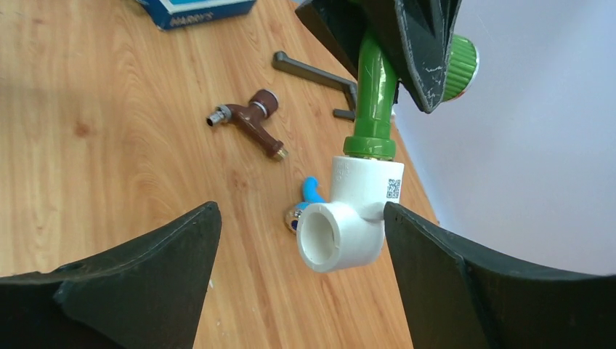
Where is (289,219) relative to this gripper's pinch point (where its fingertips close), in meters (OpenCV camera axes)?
(-0.013, 0.040, 0.242)

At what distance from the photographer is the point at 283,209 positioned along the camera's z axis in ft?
1.356

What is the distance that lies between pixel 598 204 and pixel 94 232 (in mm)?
676

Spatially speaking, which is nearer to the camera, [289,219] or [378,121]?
[378,121]

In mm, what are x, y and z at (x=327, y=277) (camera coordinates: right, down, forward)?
(30, 137, 409)

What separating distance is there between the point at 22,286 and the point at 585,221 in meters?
0.666

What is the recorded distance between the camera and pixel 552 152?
1.708ft

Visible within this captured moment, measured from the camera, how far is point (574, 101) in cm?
49.8

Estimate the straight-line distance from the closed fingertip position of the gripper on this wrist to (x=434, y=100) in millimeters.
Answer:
91

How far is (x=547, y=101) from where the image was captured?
0.524 meters

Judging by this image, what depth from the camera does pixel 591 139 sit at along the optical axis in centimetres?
48.5

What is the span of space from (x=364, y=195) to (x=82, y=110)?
0.307 m

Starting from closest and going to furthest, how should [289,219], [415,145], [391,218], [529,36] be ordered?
[391,218], [289,219], [529,36], [415,145]

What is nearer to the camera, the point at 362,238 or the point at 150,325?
the point at 150,325

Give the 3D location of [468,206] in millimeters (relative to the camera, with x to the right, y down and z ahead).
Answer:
(328, 67, 623)

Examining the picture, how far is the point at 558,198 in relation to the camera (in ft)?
1.696

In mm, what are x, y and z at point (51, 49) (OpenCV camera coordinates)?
(-261, -126, 318)

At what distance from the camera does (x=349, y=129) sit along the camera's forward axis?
0.587 metres

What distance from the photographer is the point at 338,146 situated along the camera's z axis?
54.4cm

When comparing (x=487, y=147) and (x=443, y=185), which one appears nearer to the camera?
(x=487, y=147)

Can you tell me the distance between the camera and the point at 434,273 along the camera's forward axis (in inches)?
3.77

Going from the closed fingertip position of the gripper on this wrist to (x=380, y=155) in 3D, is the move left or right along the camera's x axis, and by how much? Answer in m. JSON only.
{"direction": "right", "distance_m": 0.043}

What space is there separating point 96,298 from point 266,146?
36.5 centimetres

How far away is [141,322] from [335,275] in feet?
1.192

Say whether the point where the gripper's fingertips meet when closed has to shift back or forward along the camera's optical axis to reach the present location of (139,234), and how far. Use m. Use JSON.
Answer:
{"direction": "forward", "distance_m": 0.146}

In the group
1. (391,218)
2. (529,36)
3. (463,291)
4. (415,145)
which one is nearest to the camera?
(463,291)

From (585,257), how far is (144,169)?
0.655 m
